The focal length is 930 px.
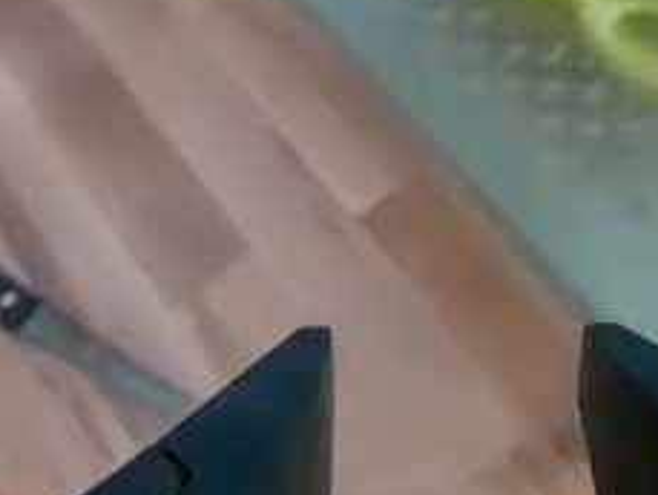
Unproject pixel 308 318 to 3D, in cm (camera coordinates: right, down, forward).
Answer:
(-0.8, 3.0, 40.1)

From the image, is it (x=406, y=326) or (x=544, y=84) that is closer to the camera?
(x=544, y=84)

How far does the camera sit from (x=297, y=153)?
430 millimetres

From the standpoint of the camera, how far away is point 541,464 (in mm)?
363

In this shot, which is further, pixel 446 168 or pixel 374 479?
pixel 374 479

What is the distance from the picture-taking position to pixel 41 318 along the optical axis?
1.360 ft

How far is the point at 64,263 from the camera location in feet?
1.41

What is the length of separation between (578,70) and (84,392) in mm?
255

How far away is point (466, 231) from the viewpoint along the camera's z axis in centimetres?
40.3

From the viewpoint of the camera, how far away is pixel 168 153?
44.2cm

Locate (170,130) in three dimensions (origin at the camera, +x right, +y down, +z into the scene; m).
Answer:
(-0.074, -0.056, 0.446)

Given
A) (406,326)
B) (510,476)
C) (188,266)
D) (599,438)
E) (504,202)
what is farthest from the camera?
(188,266)

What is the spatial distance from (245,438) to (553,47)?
8.19 inches

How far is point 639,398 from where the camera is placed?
8.5cm

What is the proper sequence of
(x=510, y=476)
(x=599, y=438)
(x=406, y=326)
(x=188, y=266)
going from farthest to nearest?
1. (x=188, y=266)
2. (x=406, y=326)
3. (x=510, y=476)
4. (x=599, y=438)

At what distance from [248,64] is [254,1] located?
3.7cm

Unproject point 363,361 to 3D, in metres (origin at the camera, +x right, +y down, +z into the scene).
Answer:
(0.015, 0.047, 0.390)

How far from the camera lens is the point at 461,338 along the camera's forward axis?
0.39 m

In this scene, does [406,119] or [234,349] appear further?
[234,349]

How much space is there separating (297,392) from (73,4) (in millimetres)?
441

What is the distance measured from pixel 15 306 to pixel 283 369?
1.143 feet

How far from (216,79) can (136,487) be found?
398 mm

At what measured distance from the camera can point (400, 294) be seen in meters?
0.40
